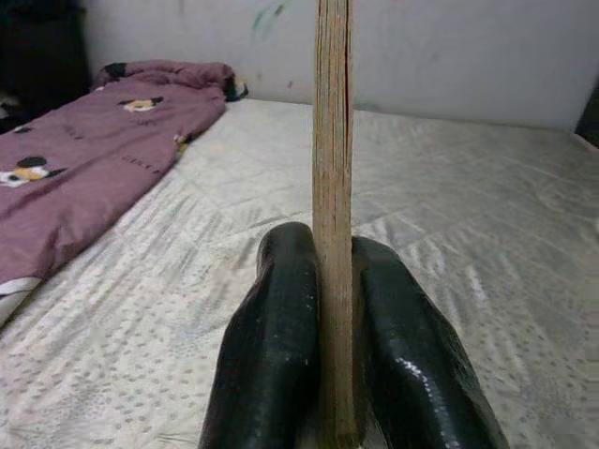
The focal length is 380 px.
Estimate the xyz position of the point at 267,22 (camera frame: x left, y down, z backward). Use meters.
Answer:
(0.112, -0.706, -1.326)

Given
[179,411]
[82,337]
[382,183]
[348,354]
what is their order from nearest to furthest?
[348,354] → [179,411] → [82,337] → [382,183]

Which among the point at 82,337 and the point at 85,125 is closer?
the point at 82,337

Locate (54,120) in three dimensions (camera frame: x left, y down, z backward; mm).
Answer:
(686, -292, -1067)

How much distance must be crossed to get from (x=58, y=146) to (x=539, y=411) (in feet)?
3.550

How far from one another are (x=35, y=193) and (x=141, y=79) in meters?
0.796

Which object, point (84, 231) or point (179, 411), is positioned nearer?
point (179, 411)

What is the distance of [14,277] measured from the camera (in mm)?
532

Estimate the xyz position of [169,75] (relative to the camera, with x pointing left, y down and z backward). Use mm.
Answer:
(467, -534, -1362)

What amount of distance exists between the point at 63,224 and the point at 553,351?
0.776 meters

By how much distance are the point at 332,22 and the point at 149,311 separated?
0.529m

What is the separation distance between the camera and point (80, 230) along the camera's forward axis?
64.7cm

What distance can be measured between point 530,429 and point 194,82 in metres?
1.332

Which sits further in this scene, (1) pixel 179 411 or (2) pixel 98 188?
(2) pixel 98 188

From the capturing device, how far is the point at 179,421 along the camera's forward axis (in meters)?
0.413

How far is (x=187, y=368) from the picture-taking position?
0.466 meters

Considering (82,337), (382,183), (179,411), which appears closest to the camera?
(179,411)

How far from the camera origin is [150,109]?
1178 mm

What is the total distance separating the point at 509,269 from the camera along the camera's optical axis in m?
0.669

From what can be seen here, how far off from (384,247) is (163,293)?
54.4 cm

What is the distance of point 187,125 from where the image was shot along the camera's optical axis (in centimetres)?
109.5

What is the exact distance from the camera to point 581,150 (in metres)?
1.207

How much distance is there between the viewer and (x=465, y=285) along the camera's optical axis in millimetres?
627
